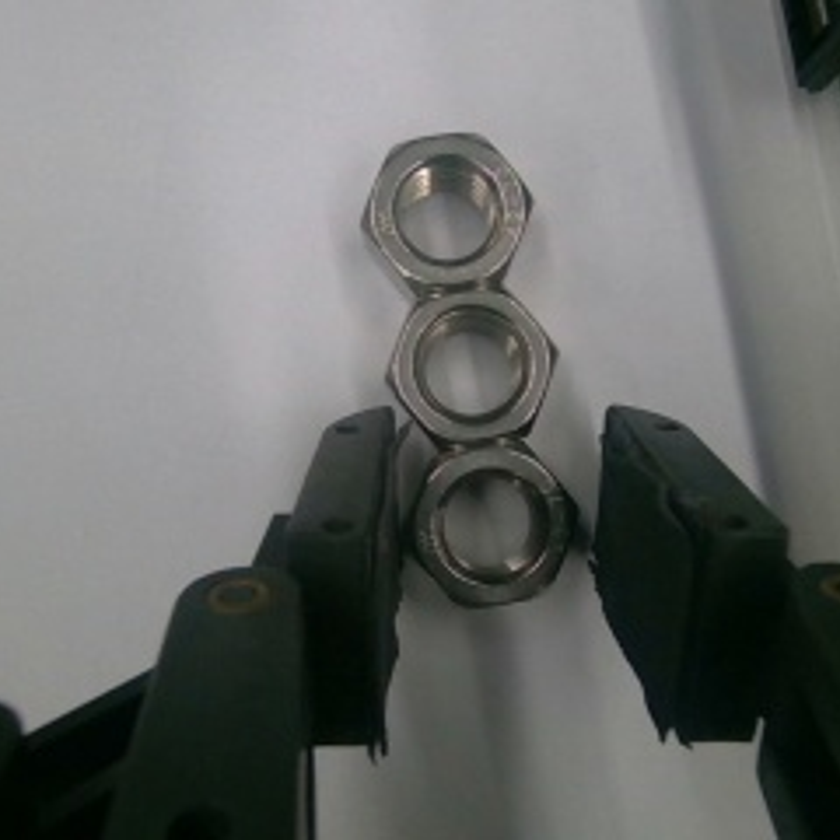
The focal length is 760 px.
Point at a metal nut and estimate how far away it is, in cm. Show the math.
Position in the image: (477, 586)
Edge pixels: (414, 523), (572, 523)
Span in the image = 572 - 414 = 158 px
True span ≈ 2.0 cm
Depth = focal length * true span / span in the image = 760 * 2.0 / 158 = 9.6 cm
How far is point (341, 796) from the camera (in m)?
0.110
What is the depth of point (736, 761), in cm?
11.1
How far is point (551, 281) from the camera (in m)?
0.113
